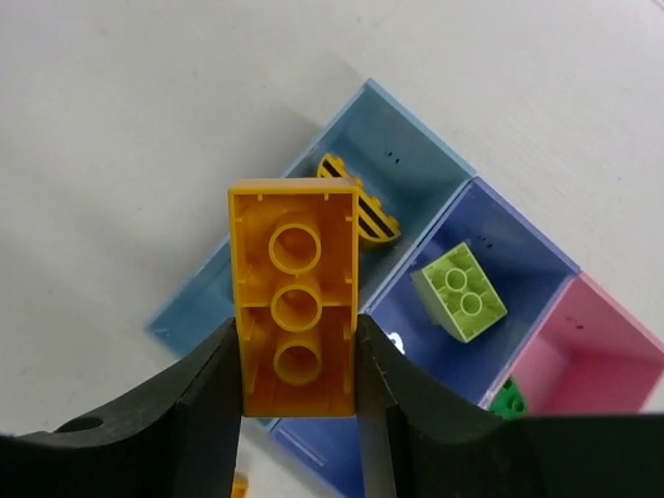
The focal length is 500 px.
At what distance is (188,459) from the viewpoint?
0.078 metres

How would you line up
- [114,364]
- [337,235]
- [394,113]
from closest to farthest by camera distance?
[337,235], [394,113], [114,364]

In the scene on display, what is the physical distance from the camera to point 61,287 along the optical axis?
28.2cm

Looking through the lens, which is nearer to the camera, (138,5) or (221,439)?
(221,439)

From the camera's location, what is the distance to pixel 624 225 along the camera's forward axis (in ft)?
1.183

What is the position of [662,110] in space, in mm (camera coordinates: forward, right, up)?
(383, 249, 104)

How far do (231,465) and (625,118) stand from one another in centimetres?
38.5

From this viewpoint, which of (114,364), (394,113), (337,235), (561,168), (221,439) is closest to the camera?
(221,439)

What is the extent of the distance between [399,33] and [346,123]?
4.09 inches

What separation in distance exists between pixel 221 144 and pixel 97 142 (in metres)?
0.074

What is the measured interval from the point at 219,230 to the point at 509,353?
179mm

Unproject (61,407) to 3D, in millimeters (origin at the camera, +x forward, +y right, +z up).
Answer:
(272, -152, -89)

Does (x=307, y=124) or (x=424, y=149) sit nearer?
(x=424, y=149)

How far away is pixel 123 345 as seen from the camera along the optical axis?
28.3cm

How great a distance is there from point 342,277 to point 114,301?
0.670ft

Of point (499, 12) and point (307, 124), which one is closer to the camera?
point (307, 124)

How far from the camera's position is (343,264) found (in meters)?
0.130

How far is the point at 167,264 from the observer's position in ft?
0.969

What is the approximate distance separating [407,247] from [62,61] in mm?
238

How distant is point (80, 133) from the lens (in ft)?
0.976

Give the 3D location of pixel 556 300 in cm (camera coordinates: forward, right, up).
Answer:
(26.1, 11.7, -2.7)

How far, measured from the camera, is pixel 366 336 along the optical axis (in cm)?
12.1

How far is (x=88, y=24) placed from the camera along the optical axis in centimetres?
30.9
